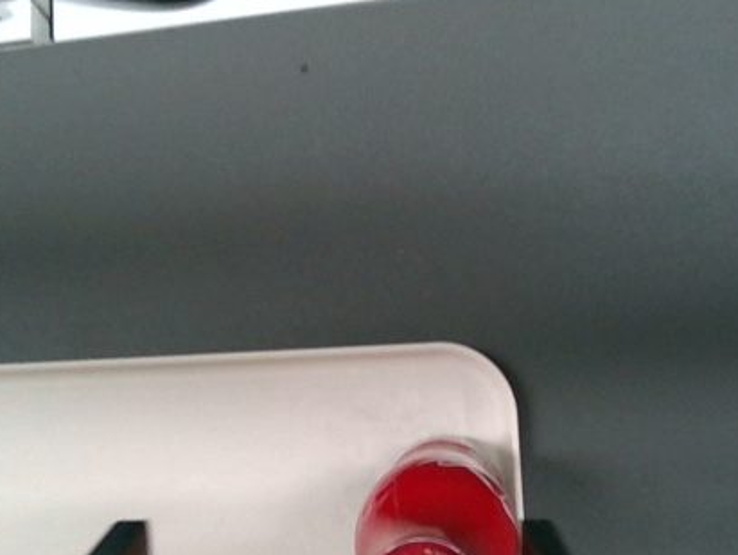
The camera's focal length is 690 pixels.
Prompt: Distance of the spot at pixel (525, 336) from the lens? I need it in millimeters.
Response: Approximately 331 millimeters.

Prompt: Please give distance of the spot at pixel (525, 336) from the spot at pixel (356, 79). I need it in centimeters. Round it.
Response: roughly 16 centimeters

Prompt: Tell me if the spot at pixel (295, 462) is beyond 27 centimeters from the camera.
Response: yes

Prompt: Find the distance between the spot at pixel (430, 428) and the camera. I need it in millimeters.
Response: It's roughly 328 millimeters from the lens.

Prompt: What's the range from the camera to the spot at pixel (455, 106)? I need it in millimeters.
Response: 354 millimeters or so.

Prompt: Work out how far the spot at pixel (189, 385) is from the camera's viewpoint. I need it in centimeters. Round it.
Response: 34 centimeters.

